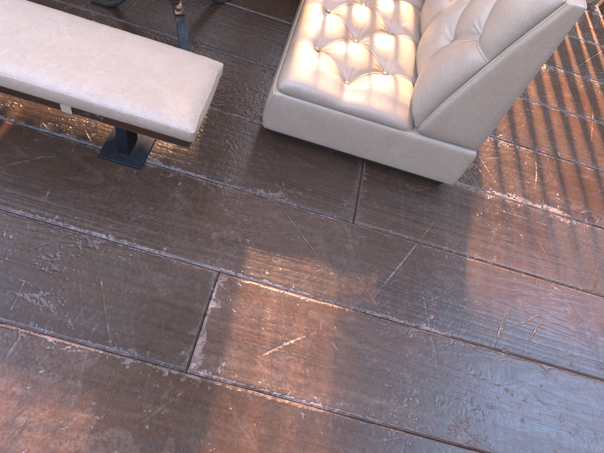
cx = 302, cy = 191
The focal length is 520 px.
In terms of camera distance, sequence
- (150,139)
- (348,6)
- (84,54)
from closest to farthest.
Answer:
(84,54)
(150,139)
(348,6)

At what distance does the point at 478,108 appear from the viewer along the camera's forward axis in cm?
168

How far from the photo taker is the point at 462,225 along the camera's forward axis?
6.45 feet

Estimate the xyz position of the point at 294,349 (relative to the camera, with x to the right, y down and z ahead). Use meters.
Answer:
(-0.02, 0.47, 1.56)

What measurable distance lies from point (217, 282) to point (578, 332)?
126cm

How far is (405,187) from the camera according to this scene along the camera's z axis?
6.58ft

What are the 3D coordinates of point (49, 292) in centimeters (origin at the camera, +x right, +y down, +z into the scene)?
(-72, 29, 149)

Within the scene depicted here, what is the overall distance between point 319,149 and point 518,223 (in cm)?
83

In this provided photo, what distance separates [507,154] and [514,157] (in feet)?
0.11

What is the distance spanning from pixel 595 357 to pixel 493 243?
1.63ft

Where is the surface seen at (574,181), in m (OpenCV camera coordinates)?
(1.17, -0.04, 2.23)

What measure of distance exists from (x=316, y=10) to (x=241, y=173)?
69 cm

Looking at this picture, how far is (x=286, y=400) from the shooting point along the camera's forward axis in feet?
4.83

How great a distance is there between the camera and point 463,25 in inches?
65.6

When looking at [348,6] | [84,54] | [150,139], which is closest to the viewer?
[84,54]

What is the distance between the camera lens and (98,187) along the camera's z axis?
5.62 ft

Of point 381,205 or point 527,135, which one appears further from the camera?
point 527,135

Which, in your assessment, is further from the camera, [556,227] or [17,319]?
[556,227]

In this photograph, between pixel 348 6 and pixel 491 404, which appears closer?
pixel 491 404

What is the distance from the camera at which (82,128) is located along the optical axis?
1.83 m

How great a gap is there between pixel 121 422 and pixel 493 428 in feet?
3.50

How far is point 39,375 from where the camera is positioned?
1.37m

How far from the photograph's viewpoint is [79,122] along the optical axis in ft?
6.03
